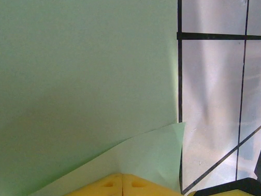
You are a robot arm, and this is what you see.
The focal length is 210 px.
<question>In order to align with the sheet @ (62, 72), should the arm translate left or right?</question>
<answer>The sheet @ (62, 72)? left.</answer>
